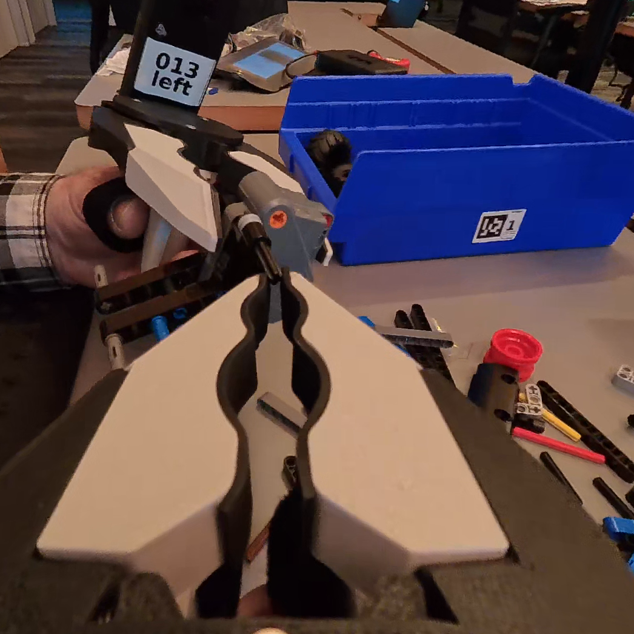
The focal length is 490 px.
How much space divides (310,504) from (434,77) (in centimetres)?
55.6

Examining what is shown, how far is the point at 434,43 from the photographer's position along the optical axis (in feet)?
3.595

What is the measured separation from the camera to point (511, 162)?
383 millimetres

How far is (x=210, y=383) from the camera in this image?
3.52 inches

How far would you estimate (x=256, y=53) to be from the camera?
2.522ft

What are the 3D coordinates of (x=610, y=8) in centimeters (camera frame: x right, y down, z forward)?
(49.7, -53.2, 90.0)

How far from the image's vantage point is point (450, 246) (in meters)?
0.432

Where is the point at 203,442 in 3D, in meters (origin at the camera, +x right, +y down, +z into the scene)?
(-0.019, 0.020, 0.077)

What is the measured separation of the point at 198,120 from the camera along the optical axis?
0.269 m

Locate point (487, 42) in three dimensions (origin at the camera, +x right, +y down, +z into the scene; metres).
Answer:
(0.806, -1.335, 2.480)

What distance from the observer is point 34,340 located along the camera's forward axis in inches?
11.28

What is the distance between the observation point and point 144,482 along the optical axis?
70 mm

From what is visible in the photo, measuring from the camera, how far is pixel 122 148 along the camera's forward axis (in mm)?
195
